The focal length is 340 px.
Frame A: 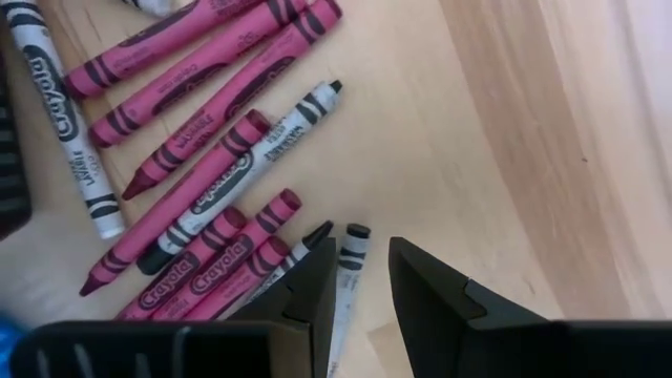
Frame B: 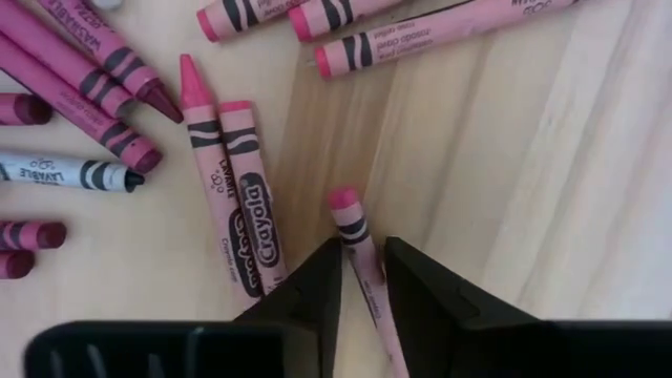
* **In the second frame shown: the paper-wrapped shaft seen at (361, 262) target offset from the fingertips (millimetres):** 3 left / 1 down / 6 back
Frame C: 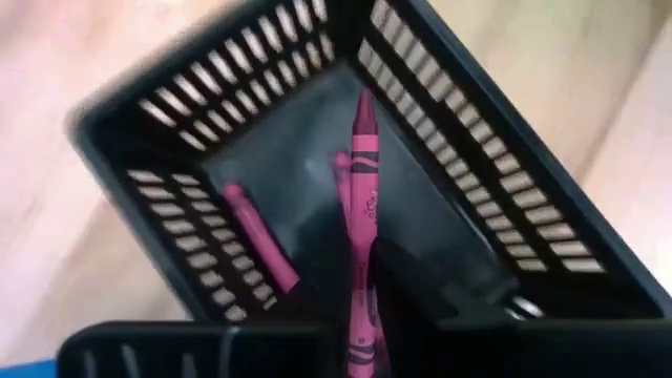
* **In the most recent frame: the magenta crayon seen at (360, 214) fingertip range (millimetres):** 13
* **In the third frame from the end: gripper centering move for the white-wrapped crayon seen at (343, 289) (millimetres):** 8 left / 18 down
